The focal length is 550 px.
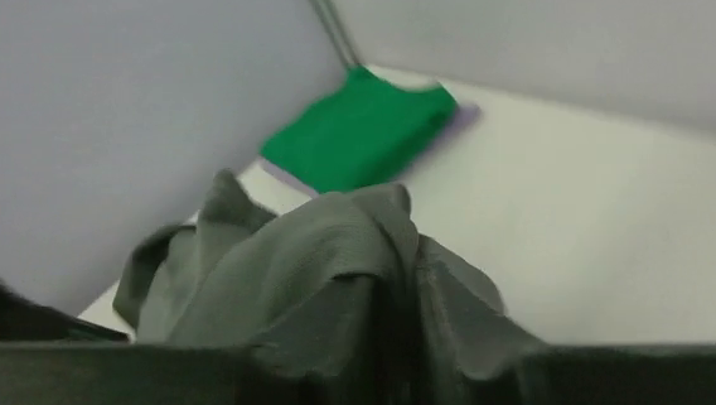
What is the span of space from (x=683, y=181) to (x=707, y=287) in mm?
135

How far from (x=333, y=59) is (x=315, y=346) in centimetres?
95.5

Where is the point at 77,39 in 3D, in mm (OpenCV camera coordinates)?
(-369, -216, 741)

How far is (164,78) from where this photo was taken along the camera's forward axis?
0.823m

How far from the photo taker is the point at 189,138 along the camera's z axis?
87.1 cm

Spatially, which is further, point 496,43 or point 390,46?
point 390,46

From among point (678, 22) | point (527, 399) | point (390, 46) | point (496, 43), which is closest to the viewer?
point (527, 399)

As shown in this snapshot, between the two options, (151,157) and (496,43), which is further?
(151,157)

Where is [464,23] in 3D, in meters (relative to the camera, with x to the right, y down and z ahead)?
(0.145, -0.243, 0.721)

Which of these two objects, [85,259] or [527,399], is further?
[85,259]

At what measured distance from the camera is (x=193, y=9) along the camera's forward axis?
0.818 m

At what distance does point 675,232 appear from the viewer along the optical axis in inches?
19.76

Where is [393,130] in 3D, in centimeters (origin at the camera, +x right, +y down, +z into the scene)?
(5.0, -9.8, 74.1)

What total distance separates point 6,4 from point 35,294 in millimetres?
389

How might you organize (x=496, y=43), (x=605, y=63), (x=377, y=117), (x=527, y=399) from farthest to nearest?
(x=377, y=117) > (x=496, y=43) > (x=605, y=63) > (x=527, y=399)

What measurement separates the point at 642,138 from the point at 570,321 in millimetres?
259

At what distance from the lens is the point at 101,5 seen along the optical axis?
746 millimetres

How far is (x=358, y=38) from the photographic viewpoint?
3.108 feet

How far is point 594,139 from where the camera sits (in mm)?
639

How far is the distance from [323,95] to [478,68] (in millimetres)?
332

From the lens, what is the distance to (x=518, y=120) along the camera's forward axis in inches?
28.58

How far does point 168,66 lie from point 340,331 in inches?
32.16

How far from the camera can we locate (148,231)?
0.874m
